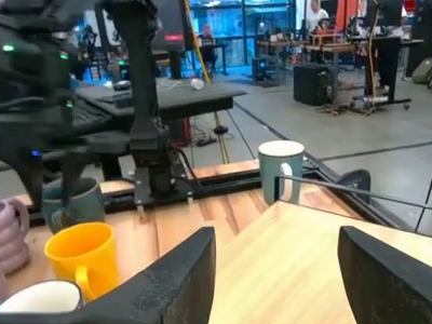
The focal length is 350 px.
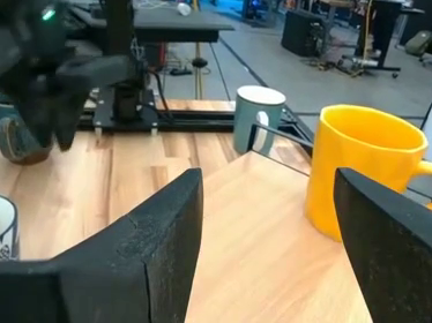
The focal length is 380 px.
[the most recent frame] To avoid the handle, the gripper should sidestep left.
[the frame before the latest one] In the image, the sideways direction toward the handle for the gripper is left.
